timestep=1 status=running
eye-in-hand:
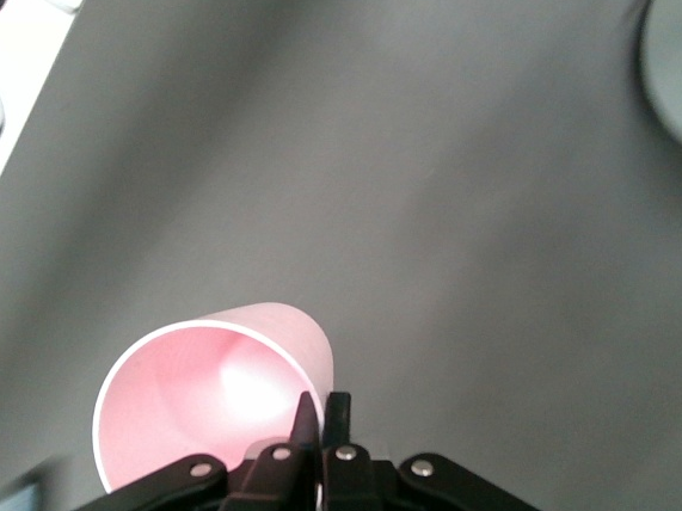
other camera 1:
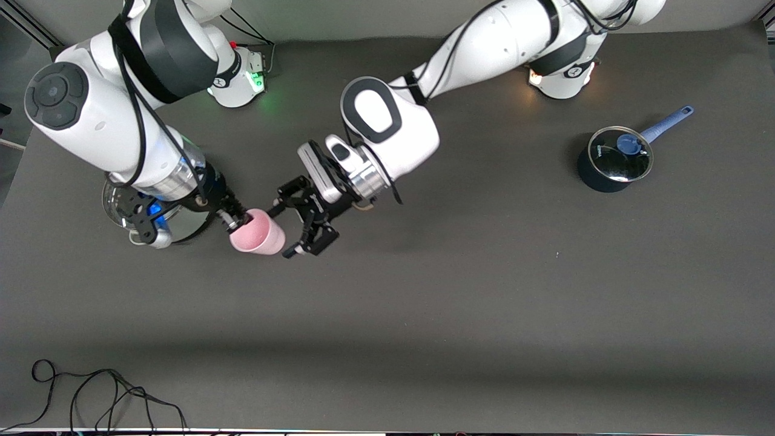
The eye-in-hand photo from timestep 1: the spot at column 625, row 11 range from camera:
444 mm
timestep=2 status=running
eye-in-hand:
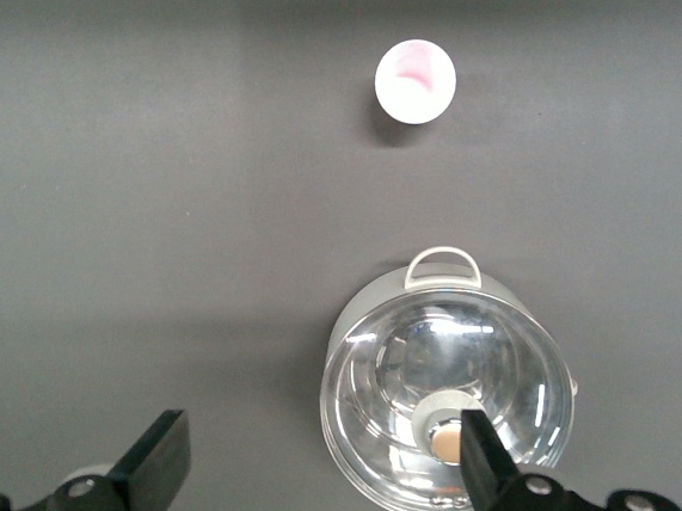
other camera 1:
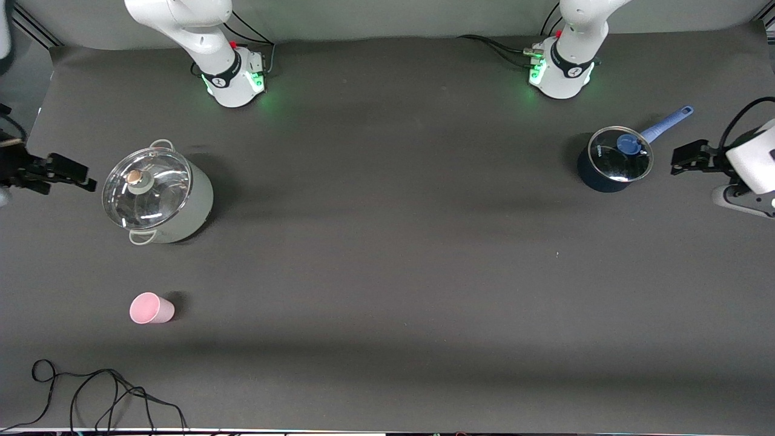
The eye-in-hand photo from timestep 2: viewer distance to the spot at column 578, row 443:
569 mm
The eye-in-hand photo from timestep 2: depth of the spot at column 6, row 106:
549 mm
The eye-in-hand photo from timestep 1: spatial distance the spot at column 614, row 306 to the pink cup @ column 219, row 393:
468 mm
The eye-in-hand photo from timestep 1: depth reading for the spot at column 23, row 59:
509 mm
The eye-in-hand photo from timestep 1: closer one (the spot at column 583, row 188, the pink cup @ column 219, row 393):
the pink cup @ column 219, row 393
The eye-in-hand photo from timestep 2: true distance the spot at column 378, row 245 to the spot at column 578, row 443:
356 mm
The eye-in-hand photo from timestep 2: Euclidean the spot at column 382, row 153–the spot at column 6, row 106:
448 mm
